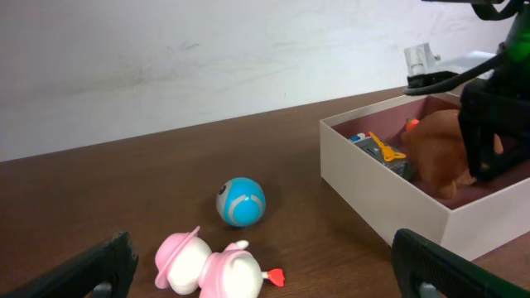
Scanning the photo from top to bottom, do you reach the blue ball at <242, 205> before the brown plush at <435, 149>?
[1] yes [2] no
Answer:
[2]
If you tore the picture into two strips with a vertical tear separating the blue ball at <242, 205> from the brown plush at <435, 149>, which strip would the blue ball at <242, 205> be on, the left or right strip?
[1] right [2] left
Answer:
[2]
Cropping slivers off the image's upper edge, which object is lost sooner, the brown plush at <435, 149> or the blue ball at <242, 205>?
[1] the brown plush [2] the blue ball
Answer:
[1]
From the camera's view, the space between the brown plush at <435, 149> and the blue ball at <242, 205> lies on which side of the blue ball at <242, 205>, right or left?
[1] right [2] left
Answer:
[1]
